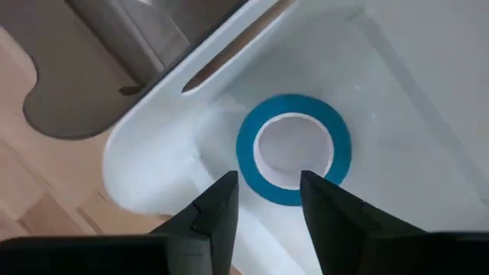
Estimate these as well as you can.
Prompt: Tell me how far into the scene the cyan tape roll @ (x=294, y=149) sits, measured from the camera.
A: 15.0 cm B: 4.3 cm C: 8.0 cm
Response: A

Prompt: need to line the fingers up with the cyan tape roll @ (x=294, y=149), which way, left or right?
A: right B: left
Response: A

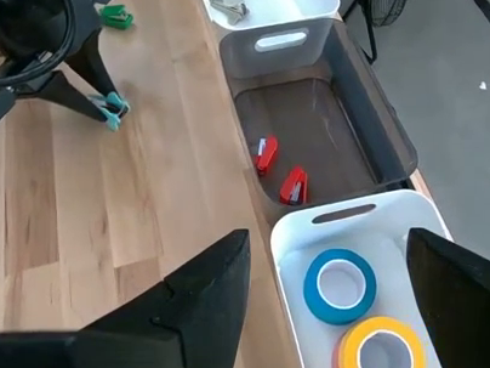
Prompt: Tell me how far into the scene the blue tape roll @ (x=340, y=286) sits, measured from the camera.
A: 327.5 cm B: 34.3 cm C: 154.3 cm D: 72.7 cm
Response: B

Prompt: need to line the fingers up with the blue tape roll @ (x=340, y=286), which way, left or right?
A: left B: right
Response: B

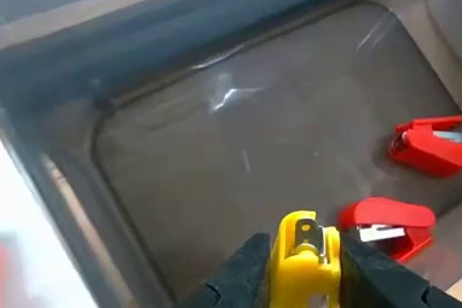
Prompt: Tell me how far into the scene the small yellow stapler @ (x=299, y=271) sits, measured from the camera.
A: 9.1 cm B: 16.8 cm
Response: A

